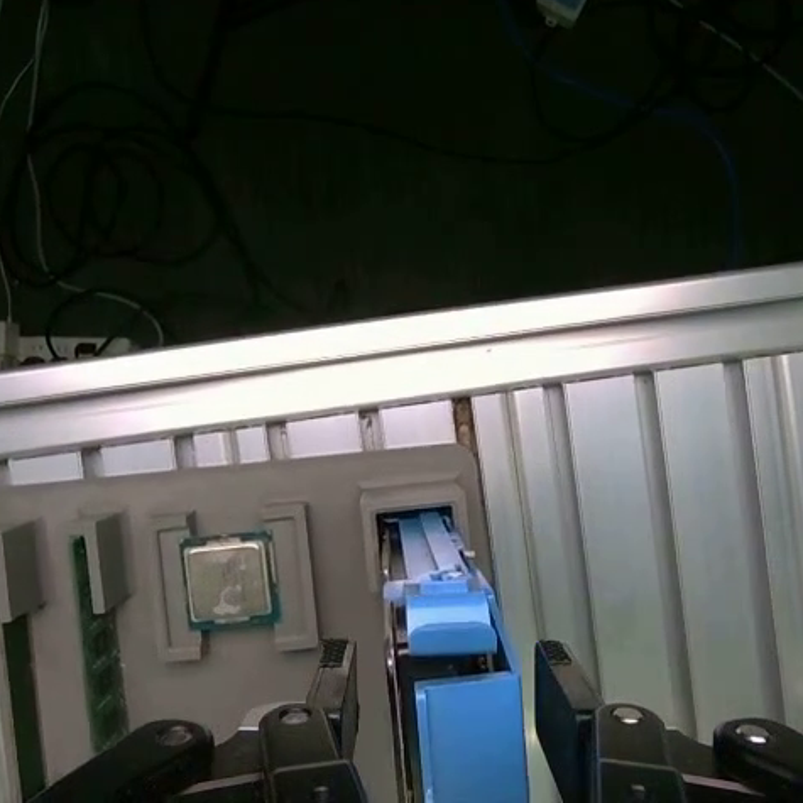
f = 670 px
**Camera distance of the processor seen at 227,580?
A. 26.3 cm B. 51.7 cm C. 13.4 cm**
A

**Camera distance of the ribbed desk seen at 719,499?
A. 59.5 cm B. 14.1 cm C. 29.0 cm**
C

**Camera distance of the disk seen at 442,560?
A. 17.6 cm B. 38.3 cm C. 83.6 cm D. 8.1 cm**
A

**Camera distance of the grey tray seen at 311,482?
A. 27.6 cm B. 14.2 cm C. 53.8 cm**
A

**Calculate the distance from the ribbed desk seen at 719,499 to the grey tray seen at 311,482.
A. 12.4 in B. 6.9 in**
B

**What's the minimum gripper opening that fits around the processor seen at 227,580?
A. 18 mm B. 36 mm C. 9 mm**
B

